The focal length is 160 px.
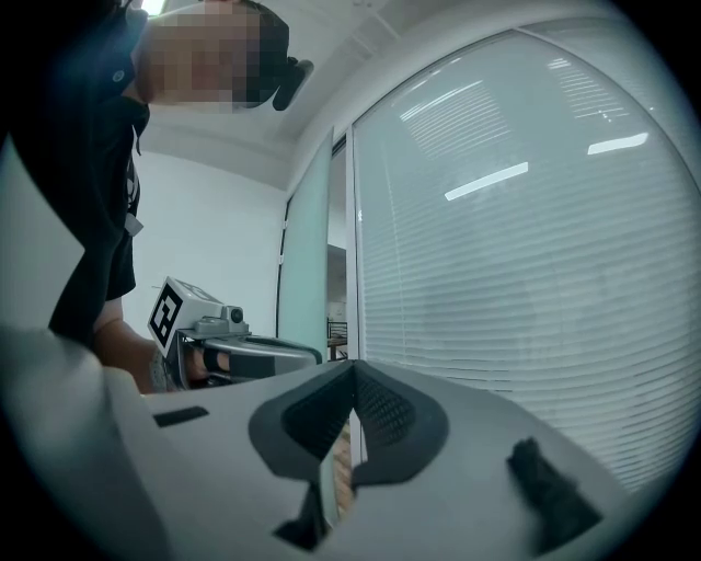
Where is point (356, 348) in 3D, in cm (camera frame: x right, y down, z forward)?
(1.6, 23.9, 54.0)

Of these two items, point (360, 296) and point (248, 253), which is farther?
point (248, 253)

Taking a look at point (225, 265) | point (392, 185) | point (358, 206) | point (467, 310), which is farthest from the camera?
point (225, 265)

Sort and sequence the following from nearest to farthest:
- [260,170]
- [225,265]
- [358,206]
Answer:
[358,206] → [225,265] → [260,170]

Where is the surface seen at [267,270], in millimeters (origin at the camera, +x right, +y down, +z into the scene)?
(-678, -73, 1253)

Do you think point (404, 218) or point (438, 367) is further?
point (404, 218)

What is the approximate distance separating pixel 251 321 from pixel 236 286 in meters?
0.29

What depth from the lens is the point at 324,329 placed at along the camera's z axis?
0.54 metres

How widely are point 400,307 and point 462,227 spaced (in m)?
0.28

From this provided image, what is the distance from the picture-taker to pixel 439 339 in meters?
0.38

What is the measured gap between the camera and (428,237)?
0.43 m

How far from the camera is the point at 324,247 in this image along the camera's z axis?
602 millimetres

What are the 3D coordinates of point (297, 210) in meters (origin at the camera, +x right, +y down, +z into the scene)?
(-0.384, -0.482, 1.090)

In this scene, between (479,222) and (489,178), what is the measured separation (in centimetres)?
13.2

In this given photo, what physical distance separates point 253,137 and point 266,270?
1.70 m

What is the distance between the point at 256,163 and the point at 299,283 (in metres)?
1.56

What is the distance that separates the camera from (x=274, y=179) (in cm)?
149.4

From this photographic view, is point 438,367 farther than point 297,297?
No

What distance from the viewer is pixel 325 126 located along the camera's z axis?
115.0cm

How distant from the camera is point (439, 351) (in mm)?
369

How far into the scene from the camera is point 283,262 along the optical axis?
1235 mm

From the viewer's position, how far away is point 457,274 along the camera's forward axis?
1.200 ft

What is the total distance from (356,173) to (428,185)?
0.40 m
